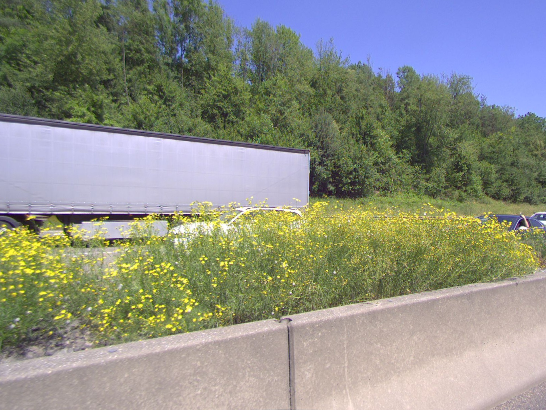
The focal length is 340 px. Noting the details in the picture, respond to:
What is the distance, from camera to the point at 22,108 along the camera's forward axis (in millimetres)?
23462

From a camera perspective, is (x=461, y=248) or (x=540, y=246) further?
(x=540, y=246)

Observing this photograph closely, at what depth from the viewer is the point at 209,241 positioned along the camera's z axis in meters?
2.63

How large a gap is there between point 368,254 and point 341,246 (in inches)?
9.0

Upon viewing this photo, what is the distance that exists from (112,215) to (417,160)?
1899 inches

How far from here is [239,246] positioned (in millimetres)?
2627

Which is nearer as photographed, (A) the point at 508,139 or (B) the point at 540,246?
(B) the point at 540,246

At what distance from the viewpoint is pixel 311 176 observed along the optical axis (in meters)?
15.9

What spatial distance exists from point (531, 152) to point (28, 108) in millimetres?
88943

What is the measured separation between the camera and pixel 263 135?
3155 centimetres

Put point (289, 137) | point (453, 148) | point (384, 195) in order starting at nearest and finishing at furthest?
point (289, 137), point (384, 195), point (453, 148)

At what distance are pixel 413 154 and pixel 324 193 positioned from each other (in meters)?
39.9

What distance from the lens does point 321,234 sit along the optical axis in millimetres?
2839

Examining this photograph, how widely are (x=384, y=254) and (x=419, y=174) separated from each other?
49.2 meters

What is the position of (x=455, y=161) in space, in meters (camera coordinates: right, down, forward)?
(32.33, -7.43, 58.12)

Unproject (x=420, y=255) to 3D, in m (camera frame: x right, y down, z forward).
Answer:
(1.36, 0.44, 3.02)

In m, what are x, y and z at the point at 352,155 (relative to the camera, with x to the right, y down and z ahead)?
(8.81, -5.26, 36.81)

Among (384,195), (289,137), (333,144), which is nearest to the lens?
(289,137)

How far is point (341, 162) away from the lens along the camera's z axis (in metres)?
35.5

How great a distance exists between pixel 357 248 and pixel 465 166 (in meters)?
61.2

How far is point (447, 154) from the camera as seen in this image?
4879cm

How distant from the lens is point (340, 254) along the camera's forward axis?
9.18ft

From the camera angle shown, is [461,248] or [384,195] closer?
[461,248]
